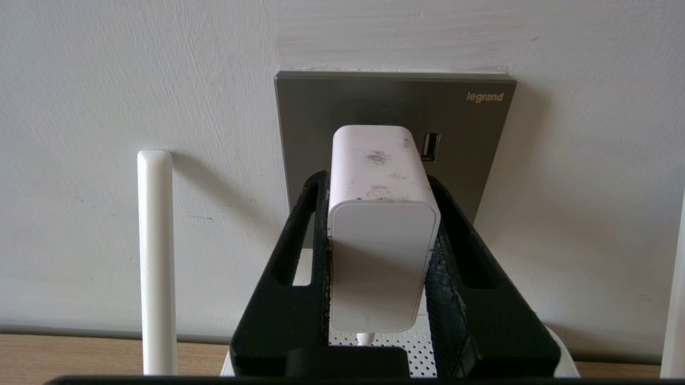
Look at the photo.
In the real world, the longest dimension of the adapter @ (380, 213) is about 7.3 cm.
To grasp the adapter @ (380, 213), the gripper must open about 3.0 cm.
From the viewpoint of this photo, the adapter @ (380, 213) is 9.4 cm away.
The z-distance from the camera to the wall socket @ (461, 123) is 13.4 cm.
